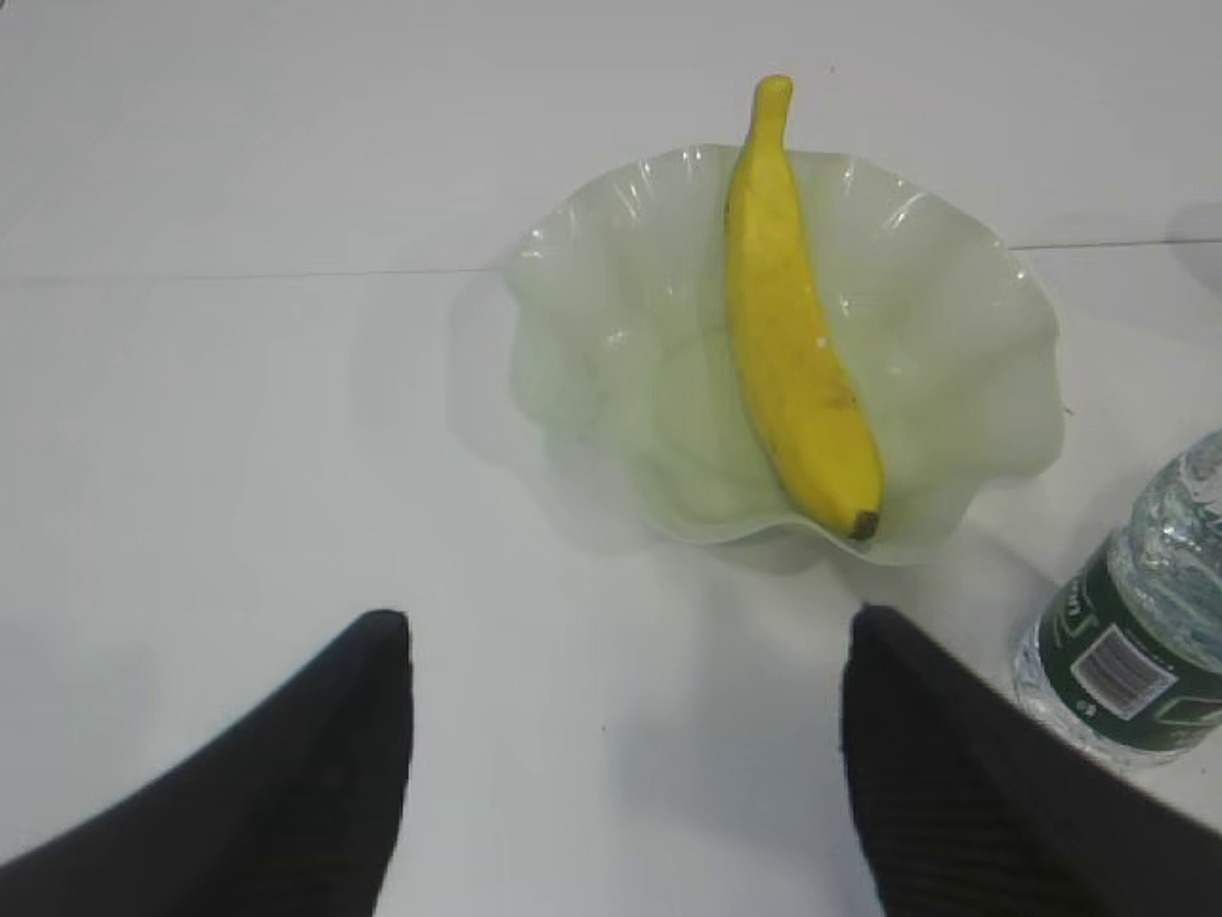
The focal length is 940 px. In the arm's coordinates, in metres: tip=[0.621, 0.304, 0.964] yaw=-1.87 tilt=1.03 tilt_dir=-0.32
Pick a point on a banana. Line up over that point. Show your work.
Banana: pixel (791, 344)
Spot straight below the gripper: below the picture
Error right in the picture ≈ 0.077 m
Error up in the picture ≈ 0.215 m
Picture right, in the arm's axes = (cos(yaw), sin(yaw)) = (cos(-1.87), sin(-1.87)) = (-0.295, -0.956)
Picture up, in the arm's axes = (-sin(yaw), cos(yaw)) = (0.956, -0.295)
Move = error right * picture right + error up * picture up = 0.077 * (-0.295, -0.956) + 0.215 * (0.956, -0.295) = (0.183, -0.137) m
New position = tip + move = (0.621, 0.304) + (0.183, -0.137) = (0.804, 0.167) m
Length of the move = sqrt(0.183^2 + (-0.137)^2) = 0.229 m
Lined up to begin with (within 0.02 m)? 0.229 >= 0.02, so no
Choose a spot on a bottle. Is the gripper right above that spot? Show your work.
Bottle: pixel (1146, 621)
Spot straight below the gripper: below the picture
Error right in the picture ≈ 0.147 m
Error up in the picture ≈ 0.068 m
Picture right, in the arm's axes = (cos(yaw), sin(yaw)) = (cos(-1.87), sin(-1.87)) = (-0.295, -0.956)
Picture up, in the arm's axes = (-sin(yaw), cos(yaw)) = (0.956, -0.295)
Move = error right * picture right + error up * picture up = 0.147 * (-0.295, -0.956) + 0.068 * (0.956, -0.295) = (0.022, -0.161) m
New position = tip + move = (0.621, 0.304) + (0.022, -0.161) = (0.643, 0.143) m
Length of the move = sqrt(0.022^2 + (-0.161)^2) = 0.162 m
Lined up (within 0.02 m)? 0.162 >= 0.02, so no
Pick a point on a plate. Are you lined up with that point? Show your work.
Plate: pixel (955, 381)
Spot straight below the gripper: below the picture
Error right in the picture ≈ 0.147 m
Error up in the picture ≈ 0.209 m
Picture right, in the arm's axes = (cos(yaw), sin(yaw)) = (cos(-1.87), sin(-1.87)) = (-0.295, -0.956)
Picture up, in the arm's axes = (-sin(yaw), cos(yaw)) = (0.956, -0.295)
Move = error right * picture right + error up * picture up = 0.147 * (-0.295, -0.956) + 0.209 * (0.956, -0.295) = (0.156, -0.202) m
New position = tip + move = (0.621, 0.304) + (0.156, -0.202) = (0.777, 0.102) m
Length of the move = sqrt(0.156^2 + (-0.202)^2) = 0.255 m
Lined up (within 0.02 m)? 0.255 >= 0.02, so no
